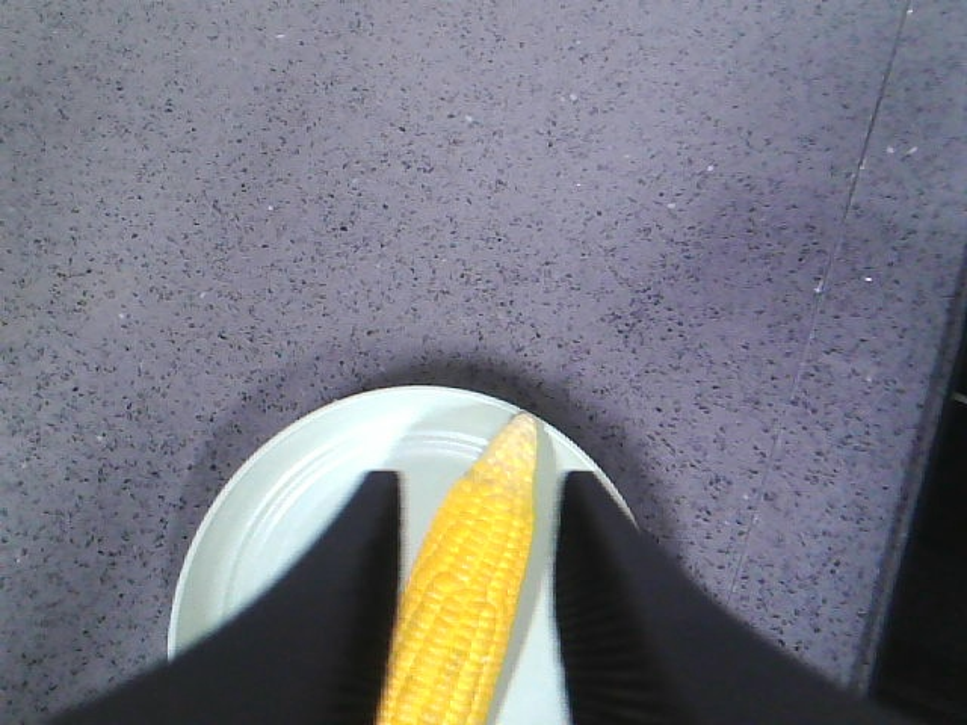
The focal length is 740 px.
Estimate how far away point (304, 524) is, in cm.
32.6
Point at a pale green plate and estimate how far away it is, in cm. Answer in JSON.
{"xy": [289, 515], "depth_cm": 32.6}
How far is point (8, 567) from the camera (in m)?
0.337
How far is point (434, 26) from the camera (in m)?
0.390
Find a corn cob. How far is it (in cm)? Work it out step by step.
Position in the image: (472, 580)
Endpoints: (414, 562), (522, 587)
Span in the image = √((522 - 414)² + (587 - 562)²) = 111 px
Actual span ≈ 4.2 cm
Depth = focal length · actual span / span in the image = 740 · 4.2 / 111 = 28.0 cm
